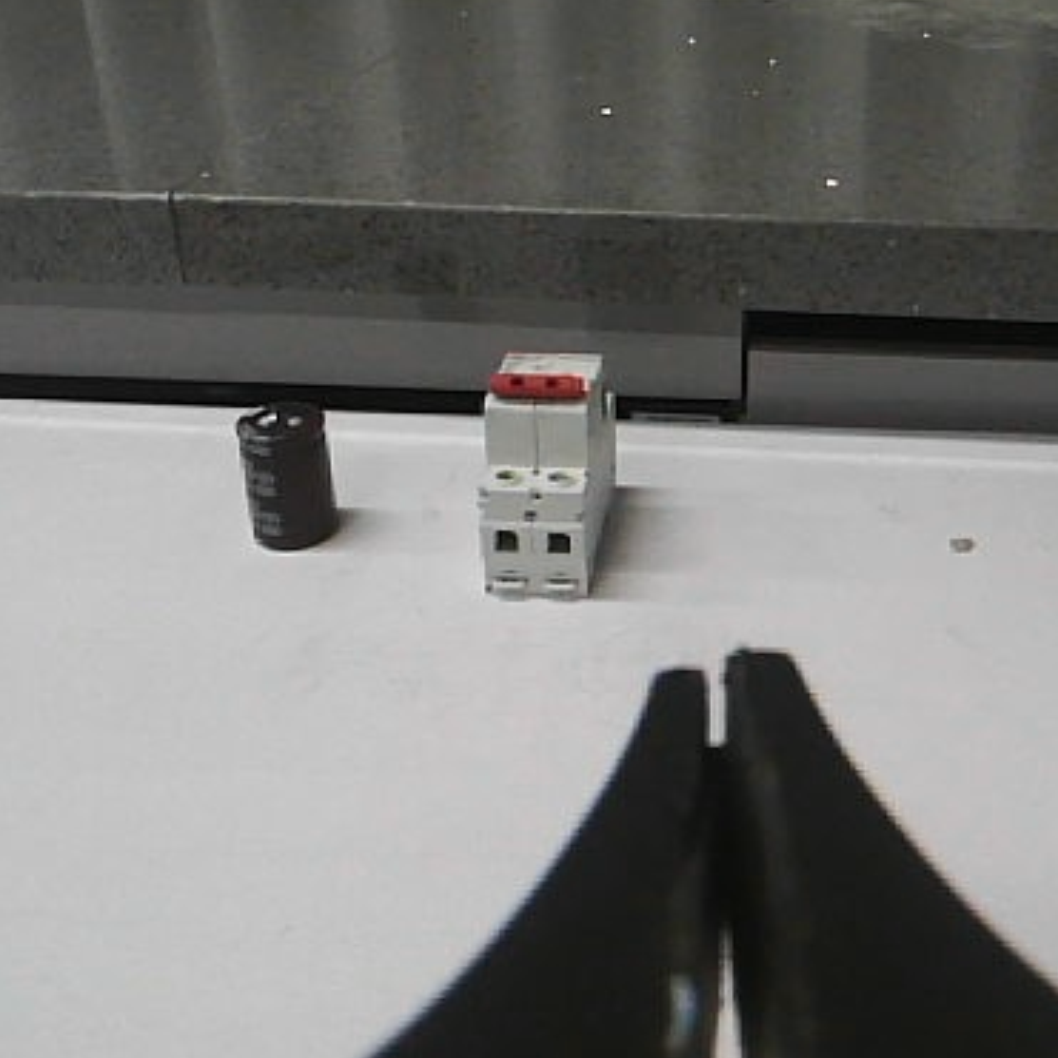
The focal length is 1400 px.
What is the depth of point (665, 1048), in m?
0.07
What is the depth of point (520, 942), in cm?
7.5
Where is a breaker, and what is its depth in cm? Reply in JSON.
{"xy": [551, 412], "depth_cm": 46.4}
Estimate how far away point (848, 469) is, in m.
0.56
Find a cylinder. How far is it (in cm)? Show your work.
Location: (278, 434)
Edge pixels: (277, 402), (296, 549)
Apparent size = √((296 - 277)² + (549 - 402)²) = 148 px
True size ≈ 5.3 cm
Distance from the camera = focal length × true size / apparent size = 1400 × 5.3 / 148 = 50.1 cm
